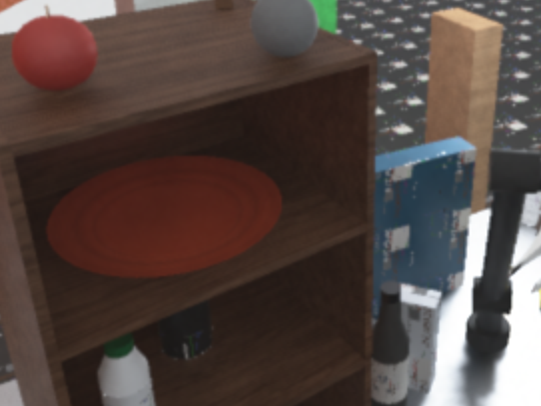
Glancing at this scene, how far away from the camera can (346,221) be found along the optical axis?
0.823 m

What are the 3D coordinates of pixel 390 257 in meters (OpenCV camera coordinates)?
(0.212, 0.095, 1.261)

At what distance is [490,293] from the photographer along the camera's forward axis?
1.151 meters

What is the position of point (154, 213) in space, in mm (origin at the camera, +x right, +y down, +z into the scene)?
(-132, 10, 855)

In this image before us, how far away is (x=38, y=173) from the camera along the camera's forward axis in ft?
2.939

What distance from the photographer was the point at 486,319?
3.921 ft

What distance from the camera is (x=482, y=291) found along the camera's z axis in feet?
3.830

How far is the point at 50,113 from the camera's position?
615 millimetres

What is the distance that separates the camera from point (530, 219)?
1515mm

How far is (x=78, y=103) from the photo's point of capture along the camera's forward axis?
2.069ft

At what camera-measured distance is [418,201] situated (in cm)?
122.4
